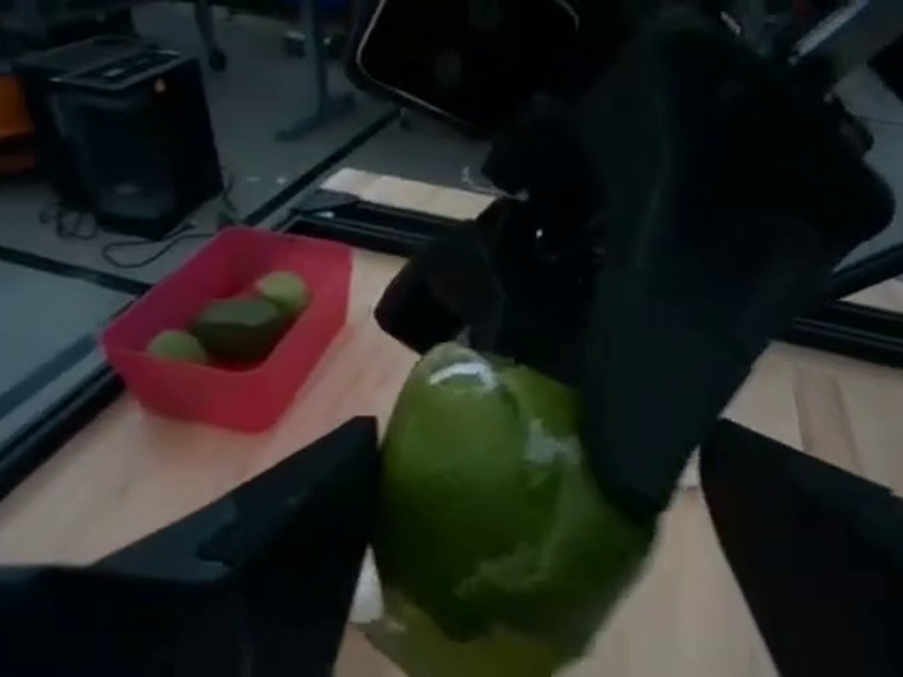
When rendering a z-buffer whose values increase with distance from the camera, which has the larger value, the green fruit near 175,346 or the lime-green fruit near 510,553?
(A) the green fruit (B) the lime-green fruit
A
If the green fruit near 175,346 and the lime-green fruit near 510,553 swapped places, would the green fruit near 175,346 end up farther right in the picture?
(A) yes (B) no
A
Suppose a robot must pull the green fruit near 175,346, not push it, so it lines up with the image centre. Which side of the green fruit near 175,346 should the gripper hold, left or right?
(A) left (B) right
B
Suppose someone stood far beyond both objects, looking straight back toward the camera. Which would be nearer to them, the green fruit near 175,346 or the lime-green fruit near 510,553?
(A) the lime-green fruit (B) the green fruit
B
